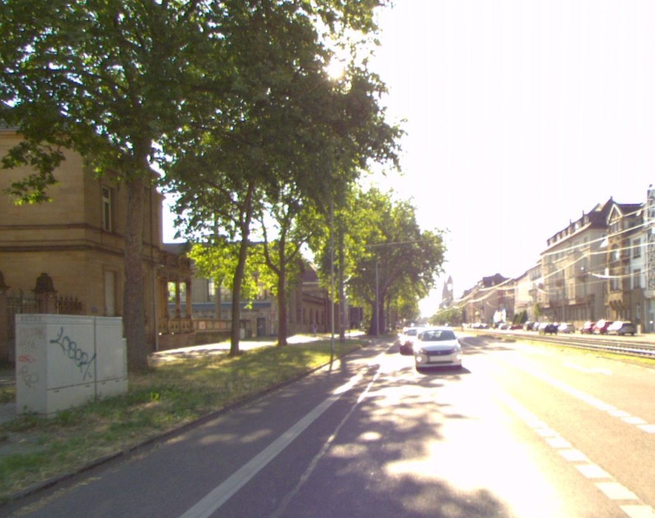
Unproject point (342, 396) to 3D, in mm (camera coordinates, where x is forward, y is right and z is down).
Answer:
(13898, 463, 3414)

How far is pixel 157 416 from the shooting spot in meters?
10.4

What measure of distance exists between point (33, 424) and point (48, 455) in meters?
2.45

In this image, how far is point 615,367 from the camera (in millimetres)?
17172

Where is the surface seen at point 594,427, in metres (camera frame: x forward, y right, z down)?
(7.95, 4.11, 2.56)

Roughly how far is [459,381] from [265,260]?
24.2 metres

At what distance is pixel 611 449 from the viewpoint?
6561 mm

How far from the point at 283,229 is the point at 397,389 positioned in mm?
26462

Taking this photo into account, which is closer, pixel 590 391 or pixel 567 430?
pixel 567 430

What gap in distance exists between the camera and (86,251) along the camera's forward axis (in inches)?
1019

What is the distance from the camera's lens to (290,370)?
19952 millimetres

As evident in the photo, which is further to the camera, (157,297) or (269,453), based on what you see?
(157,297)

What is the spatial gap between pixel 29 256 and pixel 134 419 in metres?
18.8

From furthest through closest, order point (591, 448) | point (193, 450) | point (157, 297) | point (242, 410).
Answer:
point (157, 297) > point (242, 410) > point (193, 450) > point (591, 448)

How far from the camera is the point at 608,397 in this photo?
10.9 m

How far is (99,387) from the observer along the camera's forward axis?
36.8 feet

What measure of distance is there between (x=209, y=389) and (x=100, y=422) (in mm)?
4945

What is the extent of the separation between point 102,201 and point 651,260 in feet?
174

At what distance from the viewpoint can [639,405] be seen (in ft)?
31.6

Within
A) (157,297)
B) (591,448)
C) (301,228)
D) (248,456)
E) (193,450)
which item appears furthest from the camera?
(301,228)

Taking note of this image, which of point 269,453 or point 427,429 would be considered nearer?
point 269,453

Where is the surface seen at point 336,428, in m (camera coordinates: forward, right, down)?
(9.46, 0.20, 2.88)

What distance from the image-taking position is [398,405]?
11623 millimetres
